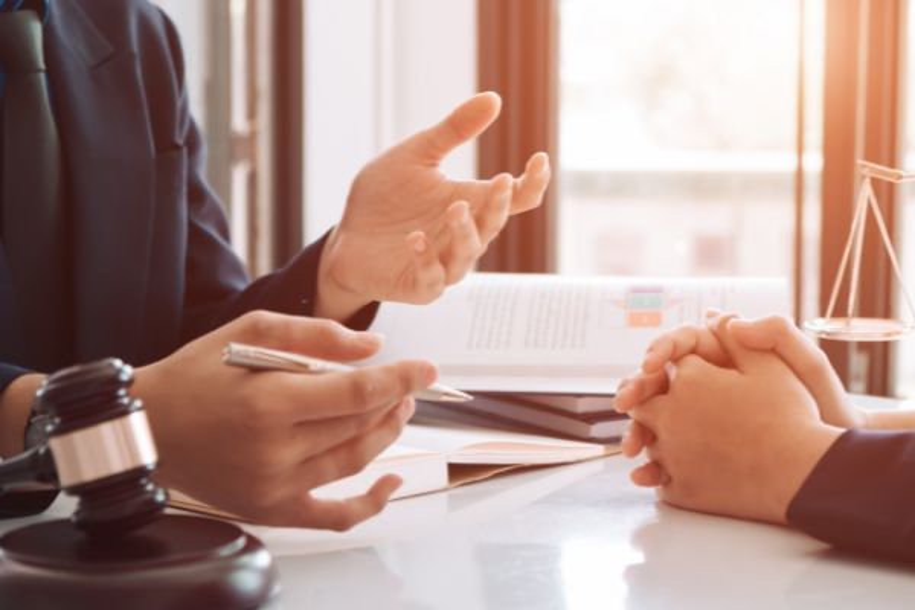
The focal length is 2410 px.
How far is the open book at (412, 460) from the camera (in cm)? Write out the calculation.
Endpoints: (170, 502), (615, 446)
Real size ≈ 22.7 cm
Size in pixels = √((615 - 170)² + (502 - 446)²) = 449 px
Distance = focal length · real size / size in pixels = 2410 · 22.7 / 449 = 121.8 cm
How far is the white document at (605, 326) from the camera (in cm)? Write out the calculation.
Endpoints: (381, 305), (790, 313)
Real size ≈ 26.8 cm
Size in pixels = √((790 - 381)² + (313 - 305)²) = 409 px
Distance = focal length · real size / size in pixels = 2410 · 26.8 / 409 = 157.9 cm
